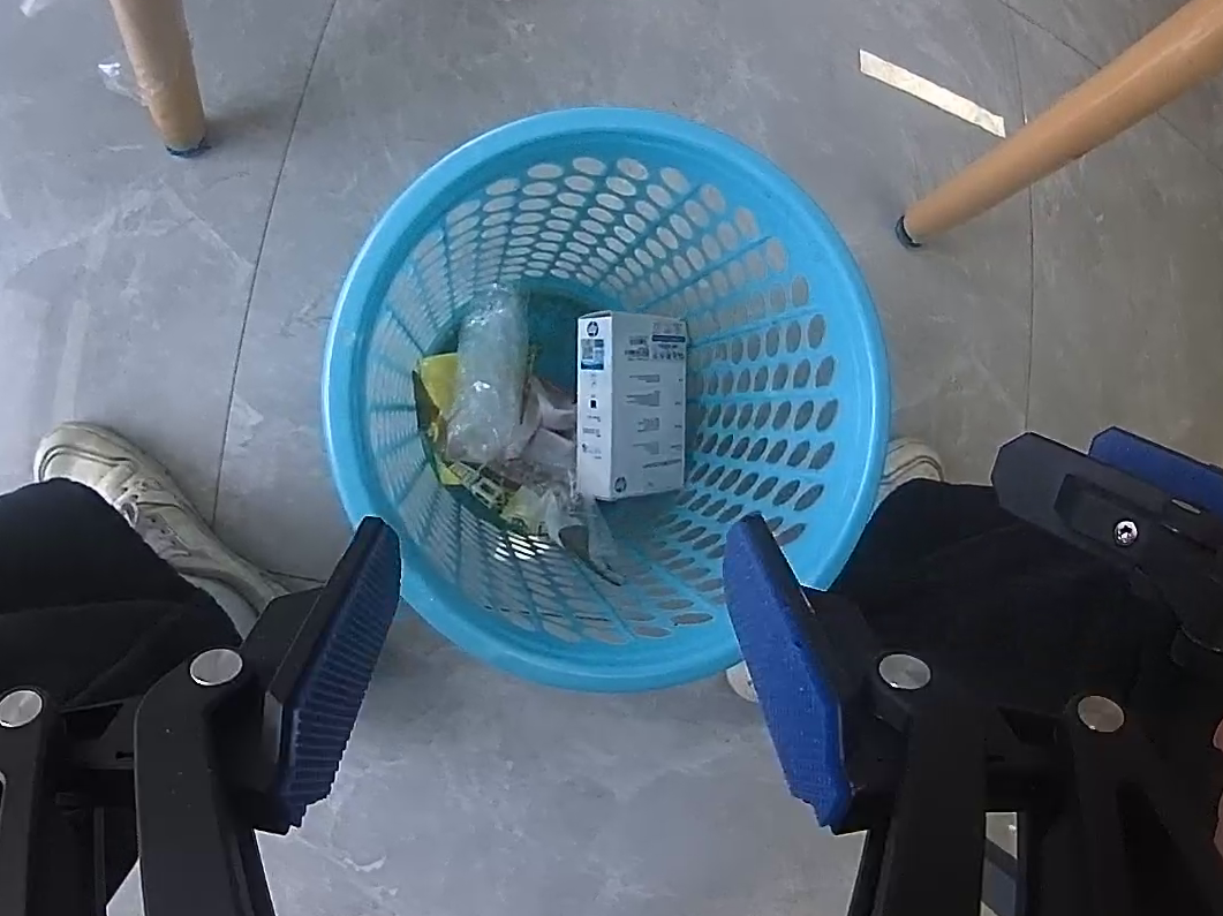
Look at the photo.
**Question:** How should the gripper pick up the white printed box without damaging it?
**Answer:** Grip opposite sides gently, without crushing.

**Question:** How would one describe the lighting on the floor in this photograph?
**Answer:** The floor is lit by fairly soft, cool light, with some brighter, paler patches.

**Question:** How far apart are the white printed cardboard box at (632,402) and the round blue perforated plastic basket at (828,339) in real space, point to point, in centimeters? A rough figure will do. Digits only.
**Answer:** 12

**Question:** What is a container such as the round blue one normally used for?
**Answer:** It is normally used to hold discarded items or to store miscellaneous things.

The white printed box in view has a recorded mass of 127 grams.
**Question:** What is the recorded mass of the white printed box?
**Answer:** 127 grams

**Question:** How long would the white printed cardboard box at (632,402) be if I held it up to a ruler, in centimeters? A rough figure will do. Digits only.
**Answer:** 10

